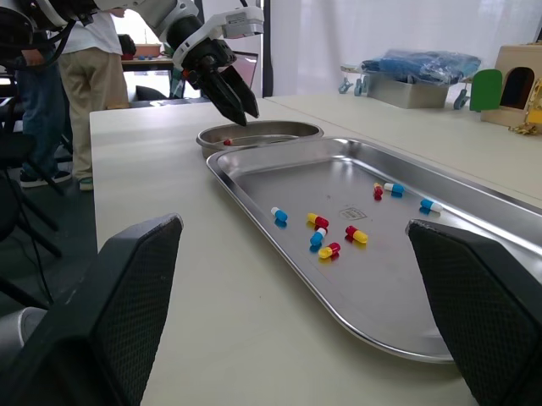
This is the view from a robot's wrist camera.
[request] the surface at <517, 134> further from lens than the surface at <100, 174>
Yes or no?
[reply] Yes
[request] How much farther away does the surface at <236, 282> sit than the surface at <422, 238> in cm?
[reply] 12.1 cm
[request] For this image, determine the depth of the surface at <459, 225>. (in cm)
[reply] 27.7 cm
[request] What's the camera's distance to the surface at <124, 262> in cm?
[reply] 6.8 cm
